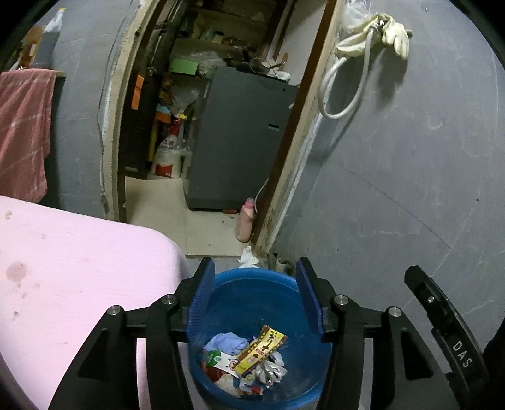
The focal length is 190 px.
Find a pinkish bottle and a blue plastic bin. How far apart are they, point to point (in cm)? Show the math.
Pinkish bottle: pixel (244, 222), depth ≈ 99.3 cm
Blue plastic bin: pixel (248, 299), depth ≈ 39.2 cm
Offset across the image ≈ 14.2 cm
Depth offset = 99.3 − 39.2 = 60.1 cm
Distance = √(offset across the image² + depth offset²) = √(14.2² + 60.1²) = 61.8 cm
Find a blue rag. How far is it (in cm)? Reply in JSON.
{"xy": [228, 343], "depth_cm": 39.7}
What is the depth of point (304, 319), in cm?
34.6
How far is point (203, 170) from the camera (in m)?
1.025
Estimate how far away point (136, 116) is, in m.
1.068
